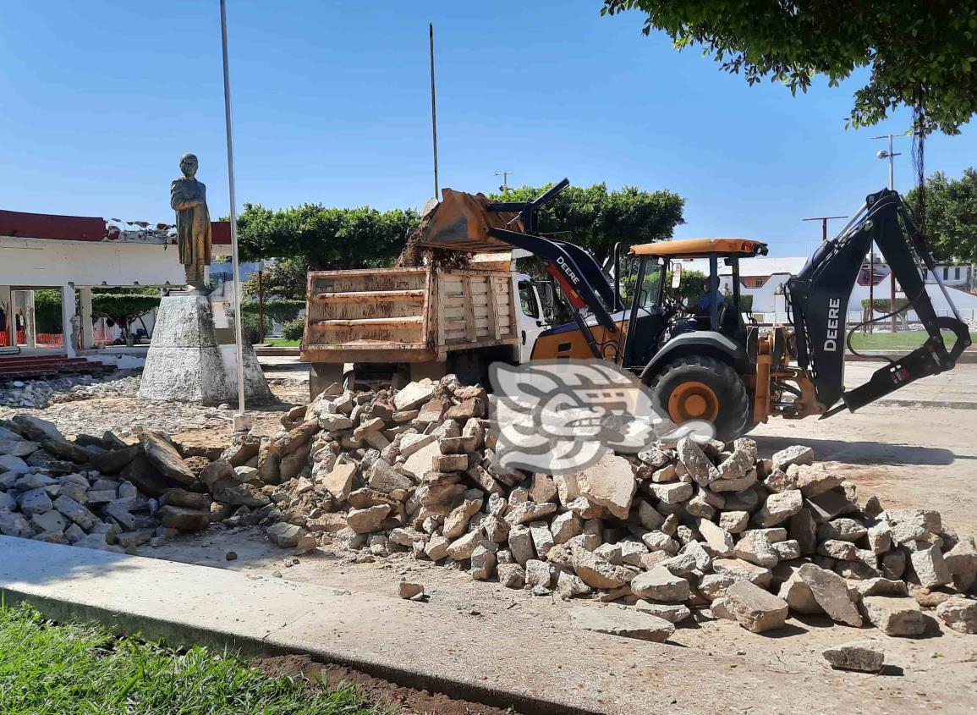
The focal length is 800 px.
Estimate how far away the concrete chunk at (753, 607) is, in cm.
450.0
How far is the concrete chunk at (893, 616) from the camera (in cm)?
436.3
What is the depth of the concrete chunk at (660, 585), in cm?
481.2
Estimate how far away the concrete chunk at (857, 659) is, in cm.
355.3
